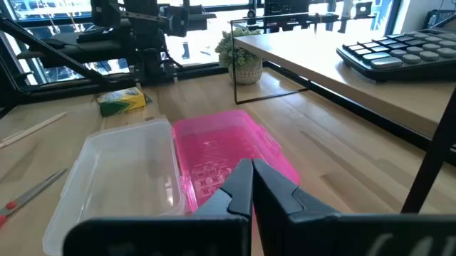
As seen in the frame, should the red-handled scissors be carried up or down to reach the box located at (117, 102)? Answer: up
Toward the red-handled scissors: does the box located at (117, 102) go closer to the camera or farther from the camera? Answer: closer
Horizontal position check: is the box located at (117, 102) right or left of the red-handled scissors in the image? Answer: right
